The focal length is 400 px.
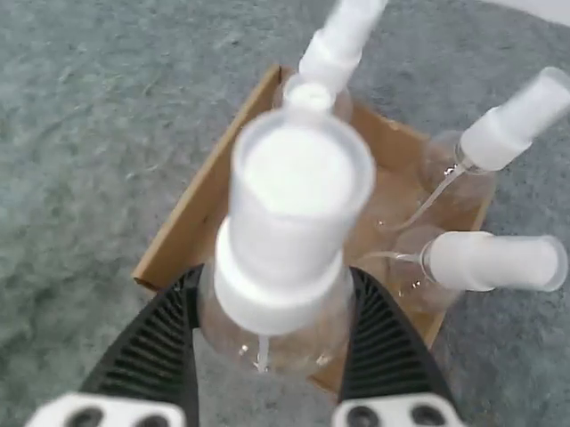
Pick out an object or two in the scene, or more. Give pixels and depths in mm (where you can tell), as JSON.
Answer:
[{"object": "clear bottle", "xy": [267, 342]}, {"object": "cardboard box", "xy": [200, 213], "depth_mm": 251}]

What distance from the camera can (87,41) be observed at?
0.31 meters

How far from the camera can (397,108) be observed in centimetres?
31.3

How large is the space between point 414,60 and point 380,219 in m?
0.14

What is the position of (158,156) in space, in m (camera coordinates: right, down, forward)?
(-0.087, -0.038, 0.288)

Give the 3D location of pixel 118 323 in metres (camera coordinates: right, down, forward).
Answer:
(-0.102, 0.071, 0.256)

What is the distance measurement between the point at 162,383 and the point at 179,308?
27mm

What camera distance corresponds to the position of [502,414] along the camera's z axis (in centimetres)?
24.7

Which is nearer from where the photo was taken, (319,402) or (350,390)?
(350,390)

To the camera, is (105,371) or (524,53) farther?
(524,53)

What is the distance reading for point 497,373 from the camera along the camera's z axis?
10.00 inches

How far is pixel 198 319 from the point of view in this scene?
0.12 meters

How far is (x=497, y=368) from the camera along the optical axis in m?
0.26

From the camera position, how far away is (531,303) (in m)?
0.27

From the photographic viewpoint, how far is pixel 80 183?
10.99 inches

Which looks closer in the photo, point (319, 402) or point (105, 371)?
point (105, 371)

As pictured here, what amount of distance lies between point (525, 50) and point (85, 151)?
357mm

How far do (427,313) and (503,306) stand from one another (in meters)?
0.09
